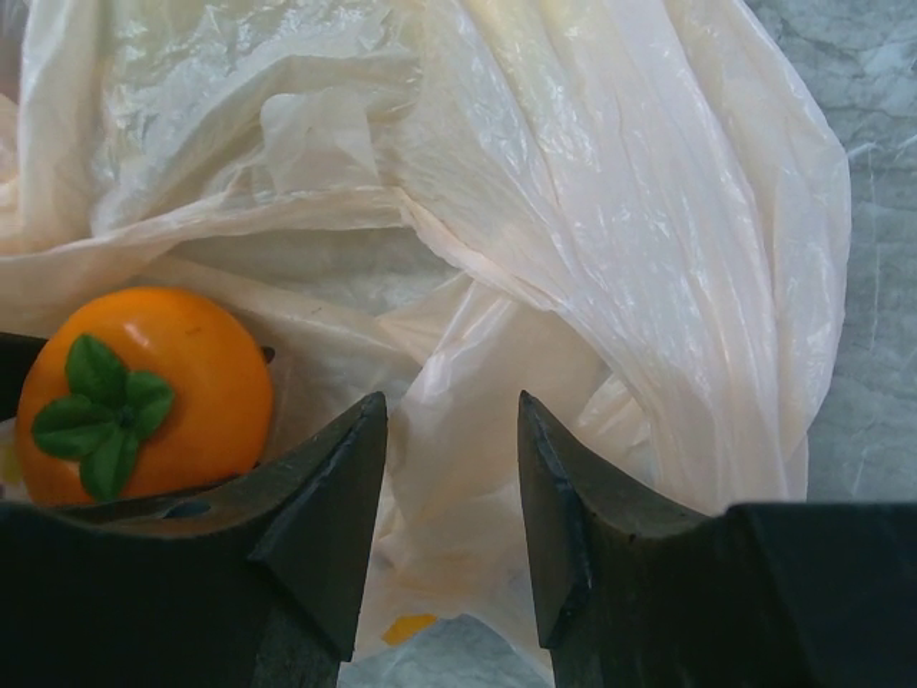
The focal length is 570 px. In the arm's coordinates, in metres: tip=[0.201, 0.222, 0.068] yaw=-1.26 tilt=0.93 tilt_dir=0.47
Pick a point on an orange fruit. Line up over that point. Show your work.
Orange fruit: pixel (151, 387)
Going straight down, the gripper lands at: (451, 410)
Gap right in the image ≈ -0.094 m
Gap up in the image ≈ 0.005 m
Image right, in the arm's axes = (cos(yaw), sin(yaw)) = (cos(-1.26), sin(-1.26)) = (0.306, -0.952)
Image up, in the arm's axes = (-sin(yaw), cos(yaw)) = (0.952, 0.306)
Move = gap right × image right + gap up × image up = -0.094 × (0.306, -0.952) + 0.005 × (0.952, 0.306) = (-0.024, 0.091) m
Goal = tip + move = (0.201, 0.222) + (-0.024, 0.091) = (0.177, 0.313) m
Distance to move = √((-0.024)² + 0.091²) = 0.094 m
Lined up to begin with (within 0.02 m)? 0.094 ≥ 0.02, so no
